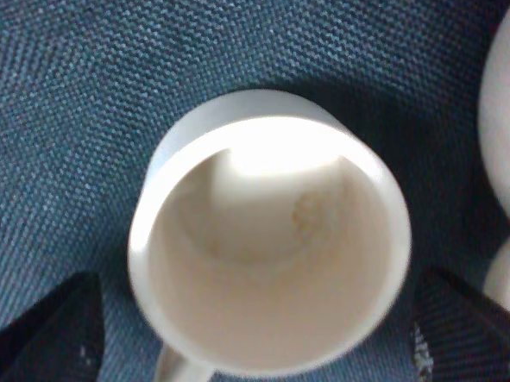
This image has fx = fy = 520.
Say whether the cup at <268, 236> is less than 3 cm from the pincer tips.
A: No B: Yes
B

